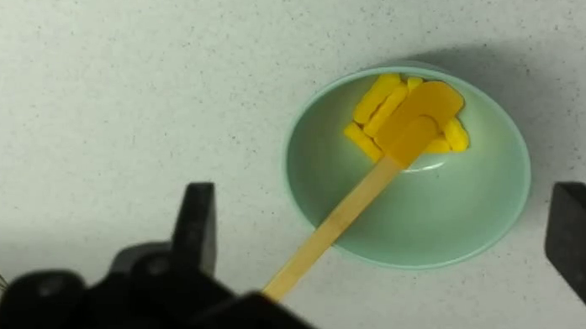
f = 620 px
| bowl pixel | (451, 206) |
| point-to-point distance the spot at (205, 201)–the spot at (439, 12) | 359 mm |
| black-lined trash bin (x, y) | Black-lined trash bin not found |
